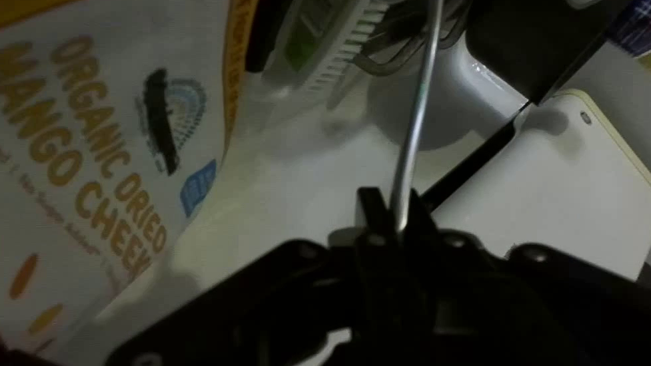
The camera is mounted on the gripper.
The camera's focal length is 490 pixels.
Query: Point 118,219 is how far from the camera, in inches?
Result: 5.9 in
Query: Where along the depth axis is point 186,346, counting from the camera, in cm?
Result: 8.8 cm
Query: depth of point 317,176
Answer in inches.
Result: 15.1 in
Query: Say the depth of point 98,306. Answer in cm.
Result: 15.0 cm
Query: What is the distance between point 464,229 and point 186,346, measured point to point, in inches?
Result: 11.3 in
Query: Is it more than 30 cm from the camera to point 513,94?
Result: Yes
